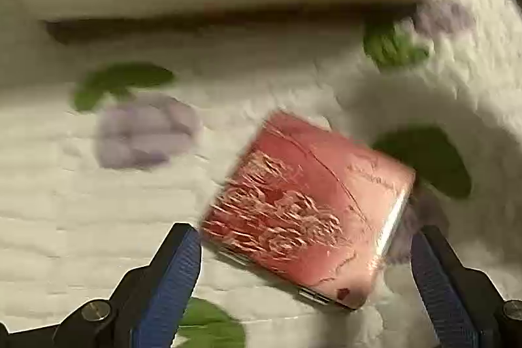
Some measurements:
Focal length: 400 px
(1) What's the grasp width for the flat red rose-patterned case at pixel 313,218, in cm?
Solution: Something like 6.6 cm.
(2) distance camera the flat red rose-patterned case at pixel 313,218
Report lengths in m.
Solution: I'd estimate 0.147 m.
